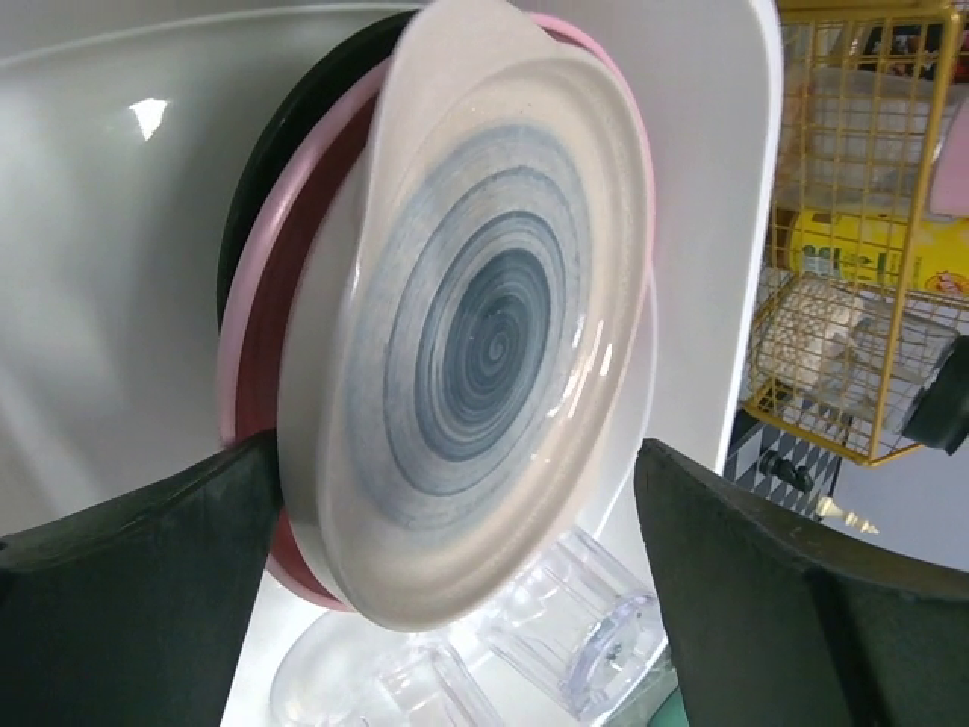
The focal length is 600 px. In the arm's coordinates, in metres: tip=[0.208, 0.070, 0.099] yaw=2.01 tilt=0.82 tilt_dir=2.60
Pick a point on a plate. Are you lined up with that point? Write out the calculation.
Plate: pixel (473, 367)
Going straight down, the gripper lands at: (404, 401)
Gap right in the image ≈ 0.032 m
Gap up in the image ≈ -0.003 m
Image right, in the arm's axes = (cos(yaw), sin(yaw)) = (cos(2.01), sin(2.01)) = (-0.425, 0.905)
Image up, in the arm's axes = (-sin(yaw), cos(yaw)) = (-0.905, -0.425)
Move = gap right * image right + gap up * image up = 0.032 * (-0.425, 0.905) + (-0.003) * (-0.905, -0.425) = (-0.011, 0.030) m
New position = tip + move = (0.208, 0.070) + (-0.011, 0.030) = (0.197, 0.100) m
Distance to move = sqrt((-0.011)^2 + 0.030^2) = 0.032 m
Lined up (within 0.02 m)? 0.032 >= 0.02, so no
